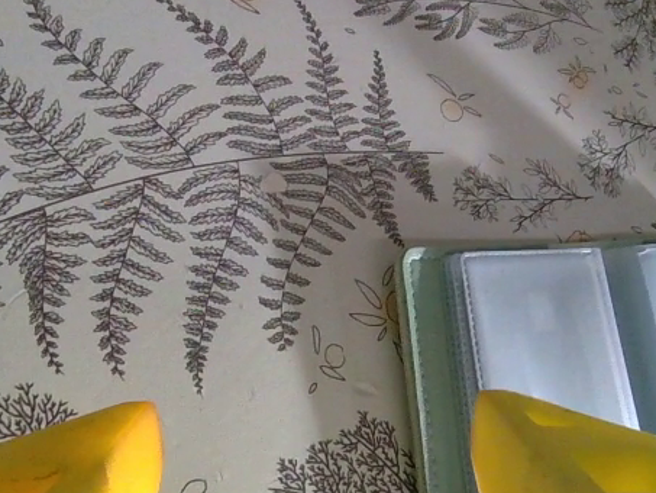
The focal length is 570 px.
Operator: what's the real distance point 606,115 to point 119,315
A. 76.4 in
B. 34.9 in
C. 7.3 in
D. 16.0 in
Robot: C.
Operator: Give me the depth of point 119,315.
A. 2.3 in
B. 4.9 in
Robot: B.
Operator: What distance is point 348,299 from the camera at?
A. 3.3 in
B. 5.9 in
Robot: B.
Operator: does point 482,432 sit closer to the lens than point 74,125 does
A. No
B. Yes
Robot: B.
